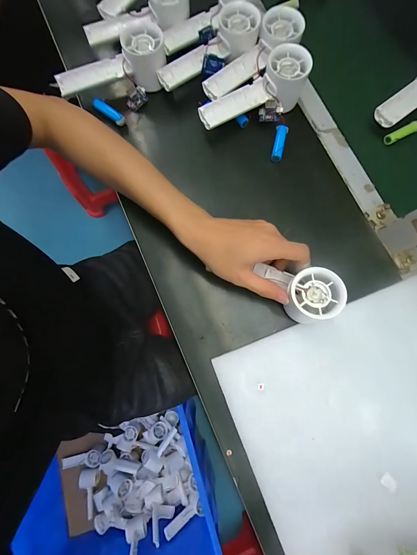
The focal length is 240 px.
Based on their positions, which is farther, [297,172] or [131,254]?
[131,254]

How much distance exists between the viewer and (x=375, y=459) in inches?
10.92

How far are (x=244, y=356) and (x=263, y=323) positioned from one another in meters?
0.047

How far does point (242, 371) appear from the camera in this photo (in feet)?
0.975

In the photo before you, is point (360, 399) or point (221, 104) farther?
point (221, 104)

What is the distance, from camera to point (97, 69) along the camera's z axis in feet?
1.156

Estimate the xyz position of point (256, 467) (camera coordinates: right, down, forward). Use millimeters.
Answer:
(54, 215, 276)

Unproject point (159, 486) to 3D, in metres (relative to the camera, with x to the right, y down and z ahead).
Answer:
(-0.172, 0.733, 0.856)

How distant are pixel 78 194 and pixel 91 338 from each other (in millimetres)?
800

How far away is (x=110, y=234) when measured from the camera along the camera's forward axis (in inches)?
45.65

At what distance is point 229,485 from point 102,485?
18.72 inches

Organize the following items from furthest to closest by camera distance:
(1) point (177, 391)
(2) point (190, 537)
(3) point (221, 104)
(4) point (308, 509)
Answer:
(2) point (190, 537), (1) point (177, 391), (3) point (221, 104), (4) point (308, 509)

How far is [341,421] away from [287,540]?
0.139m

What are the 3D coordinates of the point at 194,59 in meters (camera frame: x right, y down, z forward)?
(-0.019, -0.305, 0.343)

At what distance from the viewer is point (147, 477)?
0.851 m

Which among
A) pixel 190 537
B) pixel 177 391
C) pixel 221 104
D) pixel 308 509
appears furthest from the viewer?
pixel 190 537

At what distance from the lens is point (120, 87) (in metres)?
0.356

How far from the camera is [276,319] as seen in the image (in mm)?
313

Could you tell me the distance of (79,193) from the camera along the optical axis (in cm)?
101.8

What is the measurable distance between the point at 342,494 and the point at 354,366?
0.455 feet

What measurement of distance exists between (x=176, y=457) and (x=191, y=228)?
930 mm

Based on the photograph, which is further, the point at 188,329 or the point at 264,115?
the point at 264,115

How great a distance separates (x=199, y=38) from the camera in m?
0.354
